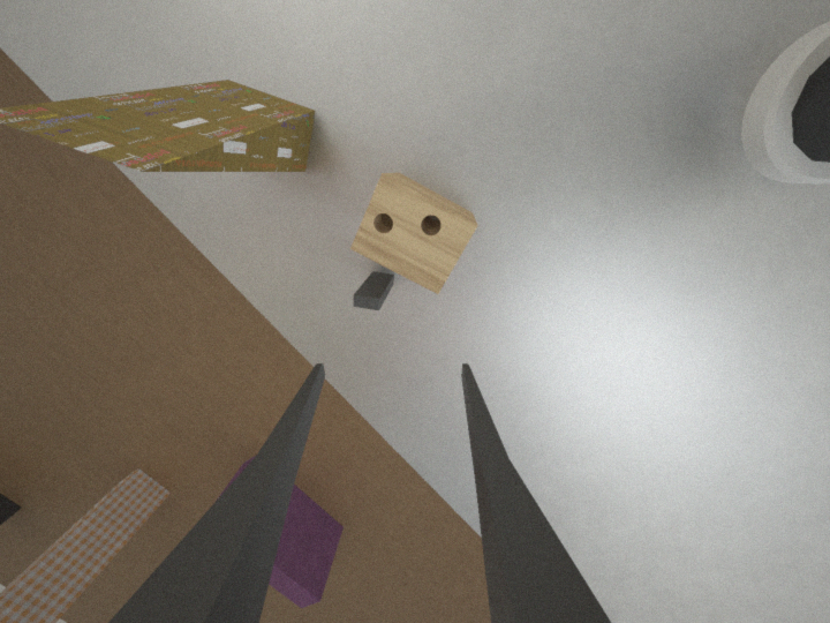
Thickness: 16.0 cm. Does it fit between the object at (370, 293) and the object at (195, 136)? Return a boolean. False
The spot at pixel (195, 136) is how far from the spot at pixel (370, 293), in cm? 12.7
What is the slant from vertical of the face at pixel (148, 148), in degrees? 16
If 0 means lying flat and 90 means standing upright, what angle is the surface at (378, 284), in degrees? 90
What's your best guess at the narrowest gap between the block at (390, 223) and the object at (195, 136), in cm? 6.6
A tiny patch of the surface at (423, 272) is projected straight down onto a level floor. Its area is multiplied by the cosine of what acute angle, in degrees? 0
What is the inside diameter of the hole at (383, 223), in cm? 1.2
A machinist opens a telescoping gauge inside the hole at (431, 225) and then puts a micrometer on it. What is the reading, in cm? 1.2
